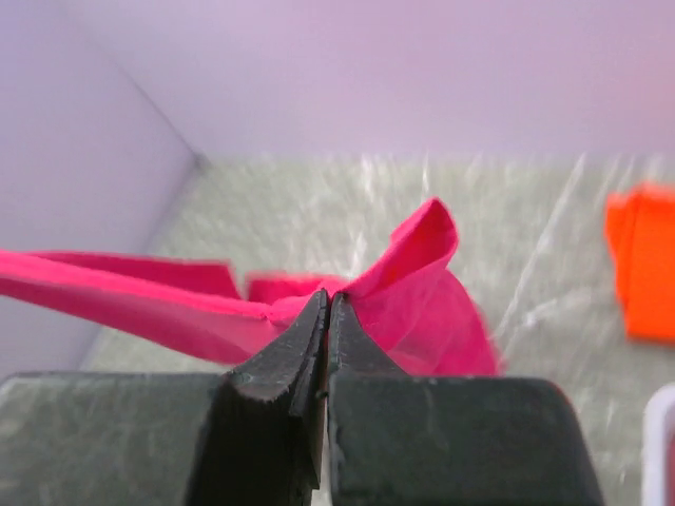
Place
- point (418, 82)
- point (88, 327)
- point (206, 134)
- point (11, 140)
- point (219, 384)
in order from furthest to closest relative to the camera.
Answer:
1. point (206, 134)
2. point (88, 327)
3. point (11, 140)
4. point (418, 82)
5. point (219, 384)

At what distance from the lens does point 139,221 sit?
35.16 inches

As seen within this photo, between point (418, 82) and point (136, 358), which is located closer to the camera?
point (418, 82)

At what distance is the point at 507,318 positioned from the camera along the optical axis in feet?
1.75

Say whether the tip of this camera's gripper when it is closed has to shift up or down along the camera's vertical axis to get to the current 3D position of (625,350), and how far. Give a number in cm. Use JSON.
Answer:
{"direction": "down", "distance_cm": 9.5}

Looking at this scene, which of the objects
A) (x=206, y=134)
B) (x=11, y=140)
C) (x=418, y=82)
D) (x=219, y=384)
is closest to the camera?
(x=219, y=384)

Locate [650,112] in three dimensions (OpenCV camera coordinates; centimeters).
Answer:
(38.9, -17.8, 52.5)

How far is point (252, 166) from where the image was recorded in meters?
0.88

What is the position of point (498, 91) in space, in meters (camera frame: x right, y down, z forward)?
(0.212, -0.222, 0.574)

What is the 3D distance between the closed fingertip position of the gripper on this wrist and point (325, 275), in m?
0.52

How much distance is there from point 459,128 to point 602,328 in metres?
0.36

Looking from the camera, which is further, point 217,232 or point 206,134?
point 206,134

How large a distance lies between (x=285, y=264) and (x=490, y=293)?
0.34 m

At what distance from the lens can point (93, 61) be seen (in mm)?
774

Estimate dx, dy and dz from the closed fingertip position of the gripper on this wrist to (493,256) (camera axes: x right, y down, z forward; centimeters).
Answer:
(21.2, -1.0, 43.5)

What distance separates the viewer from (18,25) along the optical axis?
666mm

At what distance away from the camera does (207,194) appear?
0.89 meters

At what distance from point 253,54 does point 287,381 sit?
0.69 metres

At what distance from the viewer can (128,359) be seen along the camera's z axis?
0.73 metres

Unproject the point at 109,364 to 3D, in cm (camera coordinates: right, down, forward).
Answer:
(-43.0, 20.6, 74.6)

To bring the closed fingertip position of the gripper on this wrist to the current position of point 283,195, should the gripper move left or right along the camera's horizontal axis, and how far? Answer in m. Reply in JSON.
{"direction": "left", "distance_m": 0.116}

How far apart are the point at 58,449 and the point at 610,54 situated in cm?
60.8

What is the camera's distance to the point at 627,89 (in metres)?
0.51

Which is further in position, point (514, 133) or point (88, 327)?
point (88, 327)

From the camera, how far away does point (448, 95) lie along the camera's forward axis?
609 millimetres

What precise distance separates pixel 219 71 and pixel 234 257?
1.088 ft

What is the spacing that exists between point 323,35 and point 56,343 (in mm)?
722
